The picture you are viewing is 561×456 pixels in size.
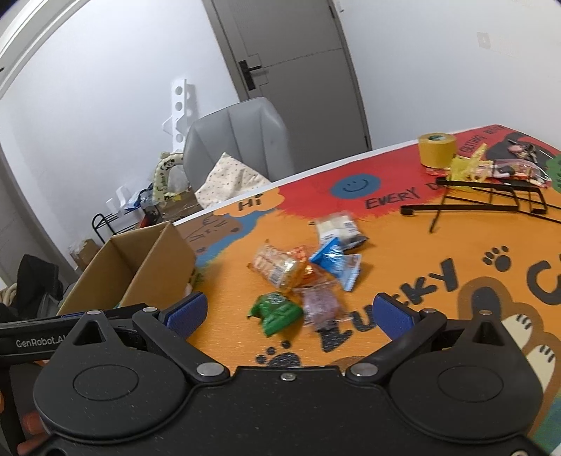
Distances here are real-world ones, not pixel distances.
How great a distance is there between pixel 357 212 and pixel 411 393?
14.79 inches

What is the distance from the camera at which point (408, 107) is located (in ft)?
3.810

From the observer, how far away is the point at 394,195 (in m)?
0.412

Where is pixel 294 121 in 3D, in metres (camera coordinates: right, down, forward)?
(0.047, -0.828, 1.858)

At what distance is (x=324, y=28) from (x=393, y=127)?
907 millimetres

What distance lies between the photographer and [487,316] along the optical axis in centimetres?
7.1

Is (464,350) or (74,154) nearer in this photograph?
(464,350)

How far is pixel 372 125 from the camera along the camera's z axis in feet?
5.962

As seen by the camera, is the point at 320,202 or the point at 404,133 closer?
the point at 320,202

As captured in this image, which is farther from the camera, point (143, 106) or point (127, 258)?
point (143, 106)

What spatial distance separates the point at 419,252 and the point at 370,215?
0.112m

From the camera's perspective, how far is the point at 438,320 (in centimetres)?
7.8

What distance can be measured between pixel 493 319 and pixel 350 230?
0.874 feet

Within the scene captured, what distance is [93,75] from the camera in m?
1.354

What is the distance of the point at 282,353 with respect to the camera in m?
0.251

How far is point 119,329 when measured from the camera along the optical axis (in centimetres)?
7.5

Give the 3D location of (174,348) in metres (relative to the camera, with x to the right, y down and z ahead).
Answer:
(-0.032, 0.033, 0.063)

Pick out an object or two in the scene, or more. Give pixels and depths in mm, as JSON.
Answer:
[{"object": "green packet", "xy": [275, 310], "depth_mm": 261}, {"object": "pinkish packet", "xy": [321, 305], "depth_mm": 258}, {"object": "box", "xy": [154, 267], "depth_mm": 296}]
